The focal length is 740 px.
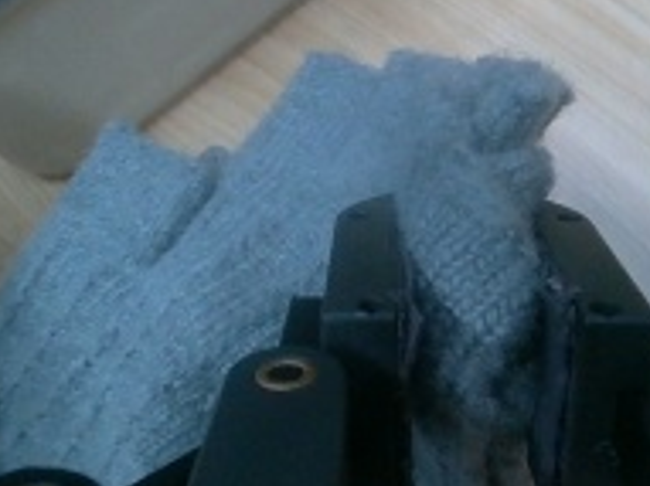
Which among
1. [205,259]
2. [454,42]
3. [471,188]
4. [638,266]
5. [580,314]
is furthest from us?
[454,42]

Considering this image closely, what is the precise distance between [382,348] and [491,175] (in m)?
0.034

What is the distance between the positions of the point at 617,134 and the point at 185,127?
0.146m

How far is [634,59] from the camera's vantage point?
0.724 feet

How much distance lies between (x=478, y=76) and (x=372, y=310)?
0.191ft

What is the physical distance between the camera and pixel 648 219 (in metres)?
0.196

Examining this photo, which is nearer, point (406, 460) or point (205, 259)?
point (406, 460)

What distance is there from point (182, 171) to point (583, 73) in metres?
0.140

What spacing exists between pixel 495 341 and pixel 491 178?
0.080ft

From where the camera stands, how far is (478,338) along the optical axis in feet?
0.276

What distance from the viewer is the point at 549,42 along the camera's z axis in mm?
234

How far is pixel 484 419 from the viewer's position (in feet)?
0.279

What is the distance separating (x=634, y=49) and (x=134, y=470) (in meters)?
0.194

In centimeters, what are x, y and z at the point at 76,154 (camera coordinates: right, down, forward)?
(-8.5, -3.1, 26.2)

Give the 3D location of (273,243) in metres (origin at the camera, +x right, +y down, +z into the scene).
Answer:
(-0.008, 0.000, 0.119)

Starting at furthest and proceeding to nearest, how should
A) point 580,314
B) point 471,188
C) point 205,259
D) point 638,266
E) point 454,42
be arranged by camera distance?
1. point 454,42
2. point 638,266
3. point 205,259
4. point 471,188
5. point 580,314

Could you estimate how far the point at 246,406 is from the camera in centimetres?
6.7

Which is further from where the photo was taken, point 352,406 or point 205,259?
point 205,259

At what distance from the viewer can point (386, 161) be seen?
0.115 m

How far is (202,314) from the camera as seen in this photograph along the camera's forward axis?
0.378 ft

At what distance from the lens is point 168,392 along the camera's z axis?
108 millimetres

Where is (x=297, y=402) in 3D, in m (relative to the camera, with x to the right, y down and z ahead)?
(-0.002, 0.014, 0.068)

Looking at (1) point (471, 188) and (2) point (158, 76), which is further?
(2) point (158, 76)
